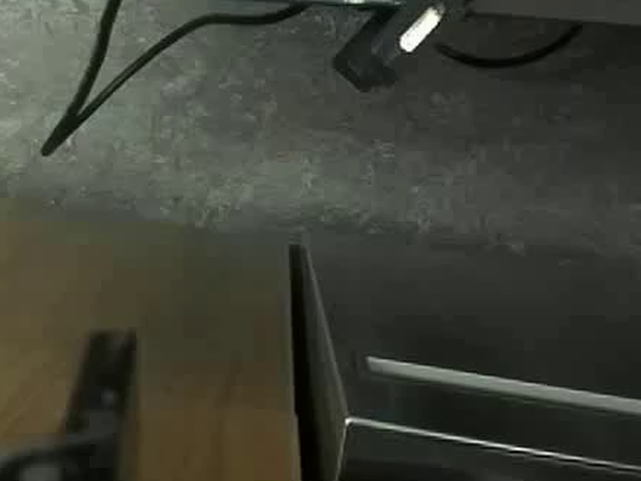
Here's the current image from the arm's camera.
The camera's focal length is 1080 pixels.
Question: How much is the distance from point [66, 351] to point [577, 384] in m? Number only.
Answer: 0.25

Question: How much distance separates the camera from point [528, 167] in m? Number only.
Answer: 1.24

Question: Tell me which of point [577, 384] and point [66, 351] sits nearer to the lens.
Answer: point [577, 384]

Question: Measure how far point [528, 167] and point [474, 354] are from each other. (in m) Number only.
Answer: 0.77

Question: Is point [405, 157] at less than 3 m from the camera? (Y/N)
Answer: Y

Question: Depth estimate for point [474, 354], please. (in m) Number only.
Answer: 0.50

